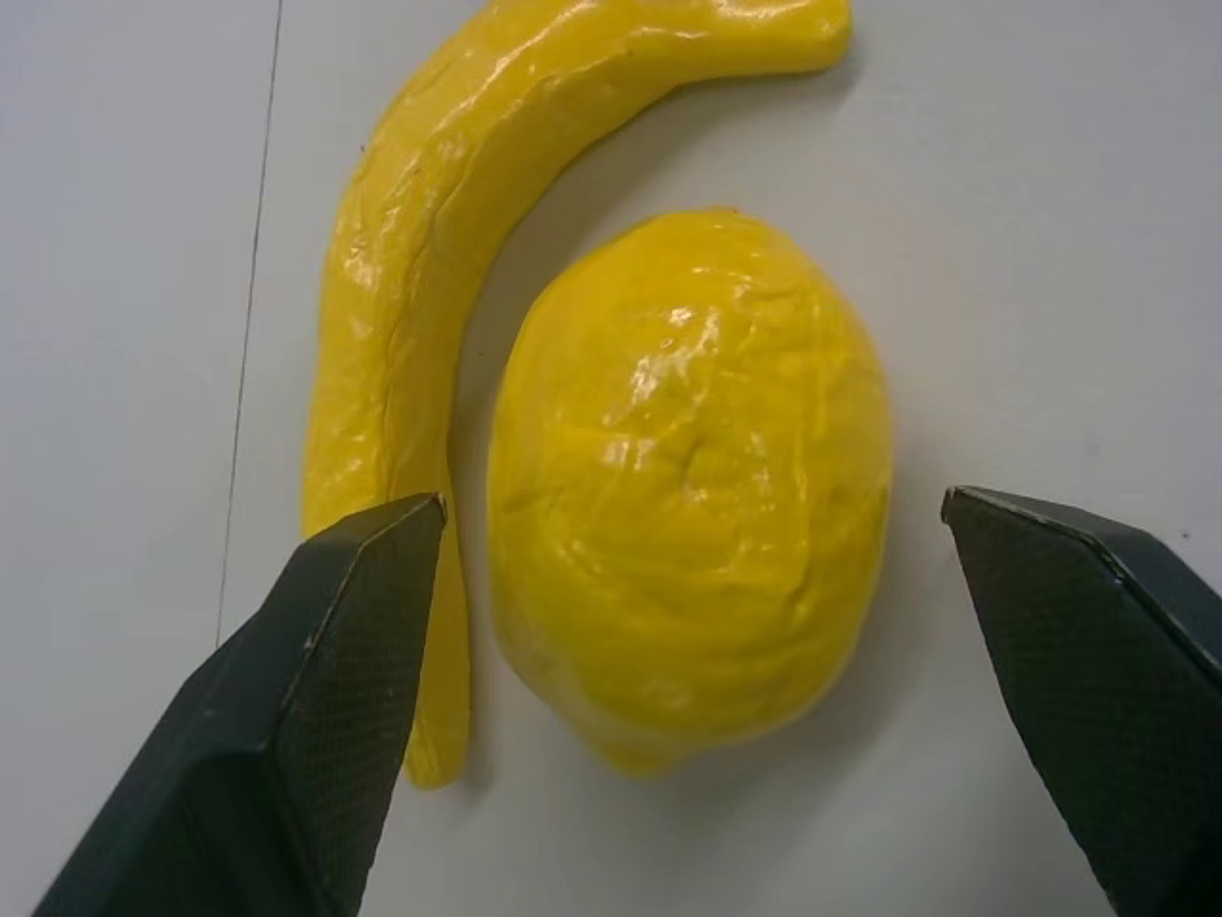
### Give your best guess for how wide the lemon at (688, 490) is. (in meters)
around 0.047 meters

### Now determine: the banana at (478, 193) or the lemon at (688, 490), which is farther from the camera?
the banana

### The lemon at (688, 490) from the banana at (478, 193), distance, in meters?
around 0.075 meters

